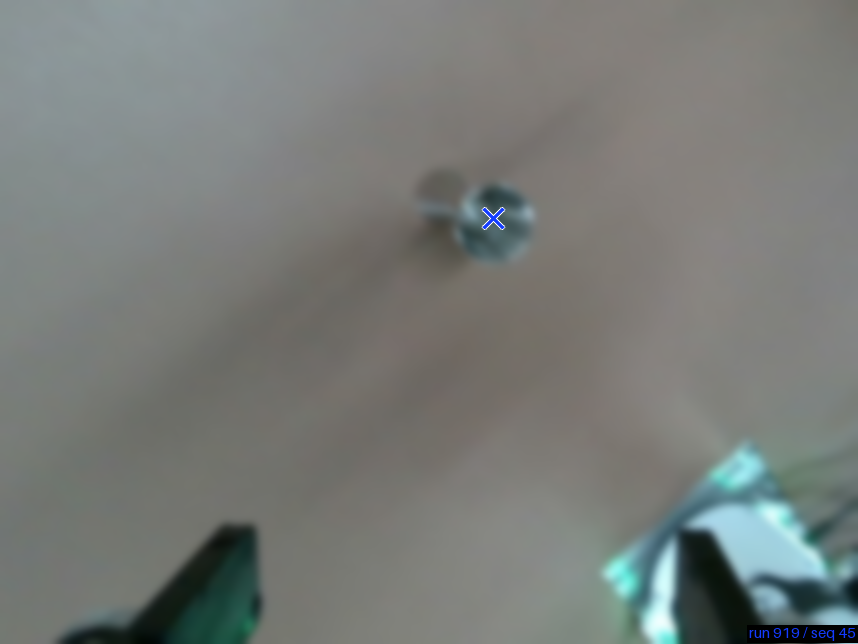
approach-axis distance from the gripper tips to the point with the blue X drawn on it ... 26.6 centimeters
